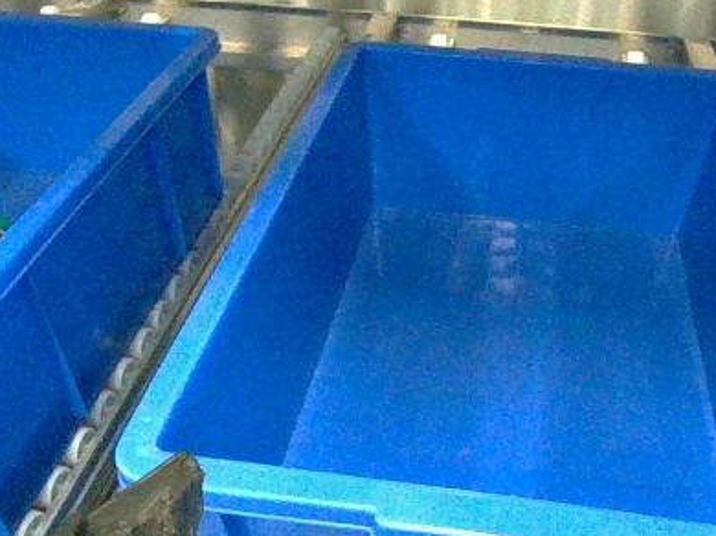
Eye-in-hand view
Q: How far back from the lens is the point at (548, 404)?
[A] 29.4 centimeters
[B] 196.4 centimeters
[C] 55.3 centimeters
[D] 104.3 centimeters
A: [C] 55.3 centimeters
Q: what depth is the point at (570, 382) at
[A] 57.1 centimeters
[B] 112.6 centimeters
A: [A] 57.1 centimeters
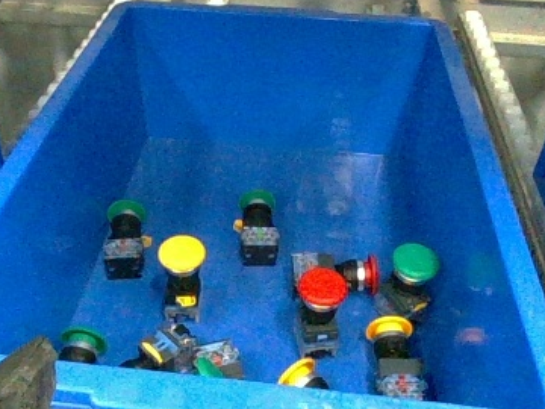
Q: How far back from the lens is the point at (464, 268)?
[A] 106.9 centimeters
[B] 45.0 centimeters
[C] 164.7 centimeters
[D] 69.4 centimeters
A: [B] 45.0 centimeters
Q: what depth is the point at (480, 249) at
[A] 29.4 centimeters
[B] 60.1 centimeters
[C] 42.0 centimeters
A: [C] 42.0 centimeters
